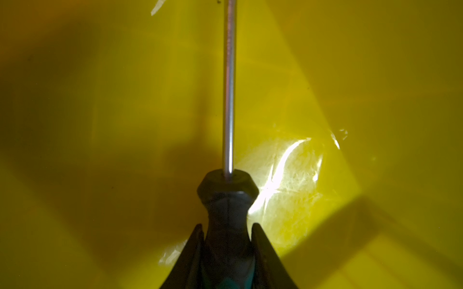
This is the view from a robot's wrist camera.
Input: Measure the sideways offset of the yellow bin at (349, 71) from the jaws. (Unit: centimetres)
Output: 5 cm to the right.
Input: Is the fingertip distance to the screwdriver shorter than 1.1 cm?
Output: No.
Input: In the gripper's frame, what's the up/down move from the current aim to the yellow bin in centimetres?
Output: 8 cm up.
